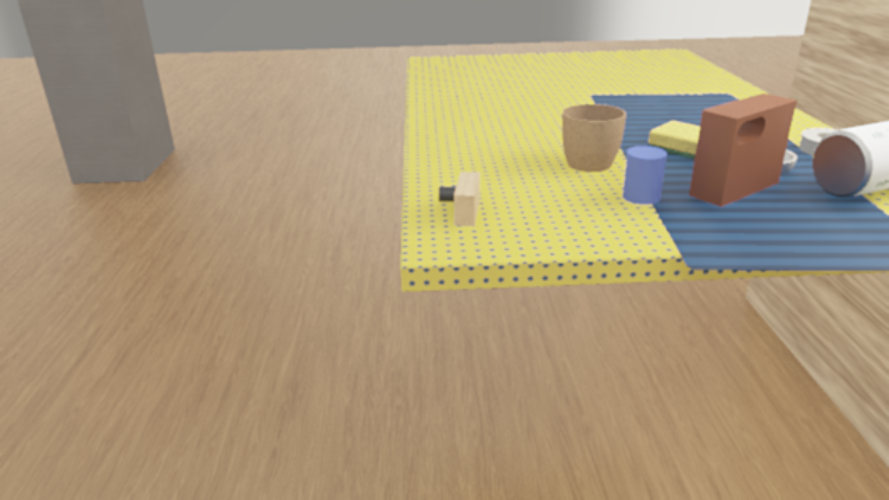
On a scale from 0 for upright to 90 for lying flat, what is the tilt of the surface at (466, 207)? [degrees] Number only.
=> 0
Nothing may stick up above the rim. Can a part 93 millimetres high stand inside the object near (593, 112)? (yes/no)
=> No
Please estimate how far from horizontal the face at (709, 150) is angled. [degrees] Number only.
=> 90
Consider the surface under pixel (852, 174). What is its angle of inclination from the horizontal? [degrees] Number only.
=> 90
